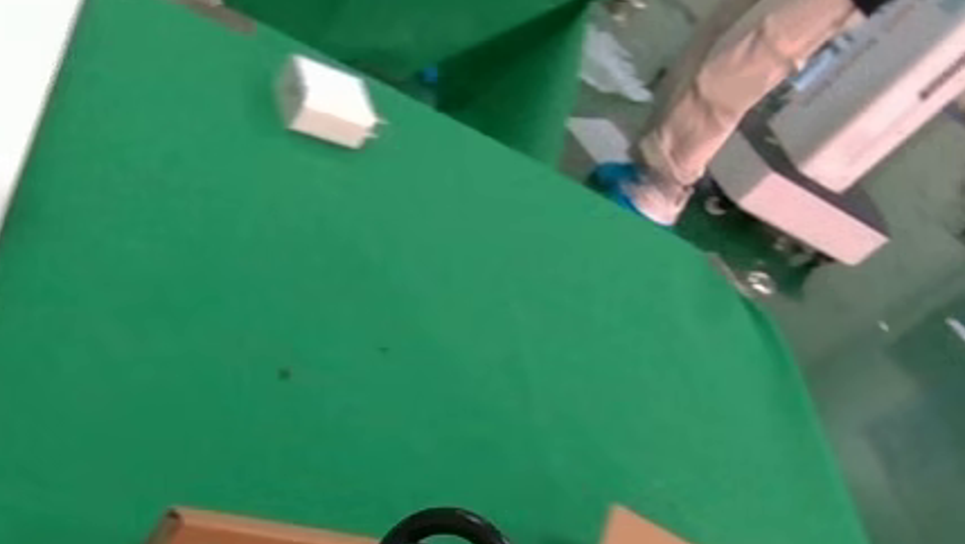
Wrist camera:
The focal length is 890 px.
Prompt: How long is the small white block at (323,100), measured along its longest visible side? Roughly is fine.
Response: 7 centimeters.

